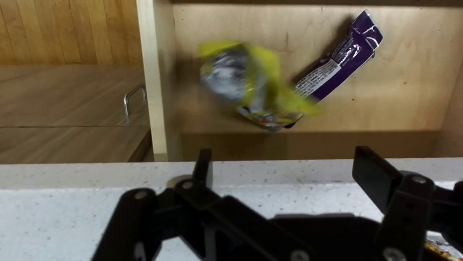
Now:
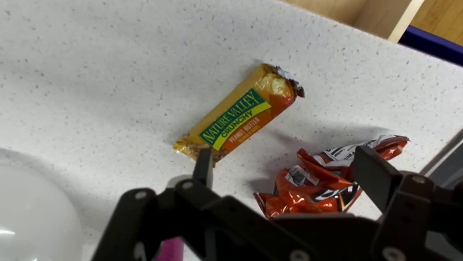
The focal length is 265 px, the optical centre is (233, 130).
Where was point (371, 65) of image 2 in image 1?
out of view
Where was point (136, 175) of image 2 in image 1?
out of view
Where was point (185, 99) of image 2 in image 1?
out of view
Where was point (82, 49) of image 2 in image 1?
out of view
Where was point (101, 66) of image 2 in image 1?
out of view
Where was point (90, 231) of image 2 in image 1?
out of view
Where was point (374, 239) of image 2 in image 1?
on the gripper
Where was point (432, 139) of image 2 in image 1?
out of view
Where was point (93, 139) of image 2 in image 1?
out of view
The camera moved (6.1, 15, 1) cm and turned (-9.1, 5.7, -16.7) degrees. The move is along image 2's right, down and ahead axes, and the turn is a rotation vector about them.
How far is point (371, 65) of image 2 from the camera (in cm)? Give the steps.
Same point in image 1: out of view, so can't triangulate
Estimated depth ≈ 23.2 cm
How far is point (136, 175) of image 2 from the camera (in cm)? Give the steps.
Same point in image 1: out of view, so can't triangulate
Estimated depth ≈ 29.4 cm
